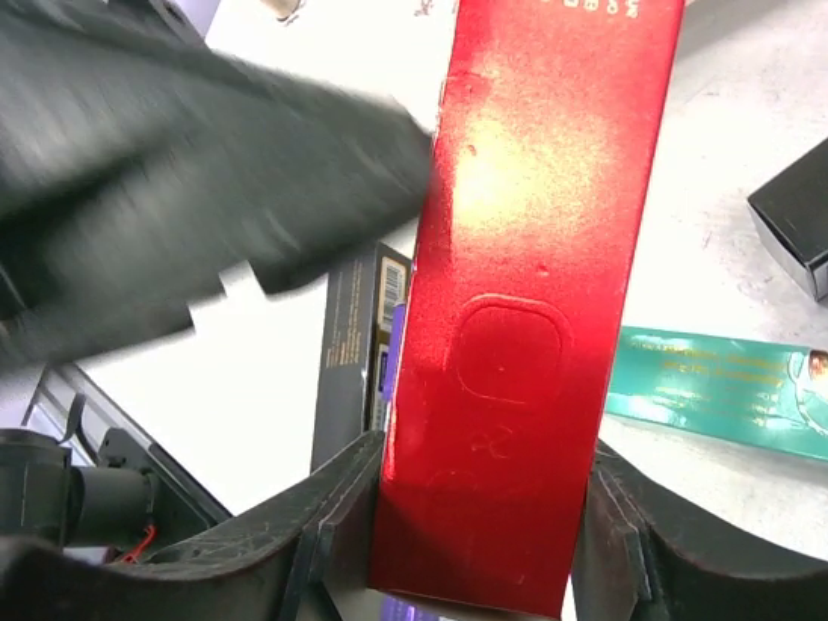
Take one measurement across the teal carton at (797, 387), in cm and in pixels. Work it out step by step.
Actual size ≈ 3.9 cm
Endpoints: (785, 451), (805, 348)
Size in pixels = sqrt((805 - 785)^2 + (451 - 348)^2) = 105 px
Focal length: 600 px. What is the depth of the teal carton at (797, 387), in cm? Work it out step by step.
Depth = focal length * actual size / size in pixels = 600 * 3.9 / 105 = 22.3 cm
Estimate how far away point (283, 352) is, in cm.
45.1
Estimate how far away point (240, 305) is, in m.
0.495
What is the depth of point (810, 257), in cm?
22.1
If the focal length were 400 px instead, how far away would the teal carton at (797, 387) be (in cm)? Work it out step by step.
Depth = focal length * actual size / size in pixels = 400 * 3.9 / 105 = 14.9 cm
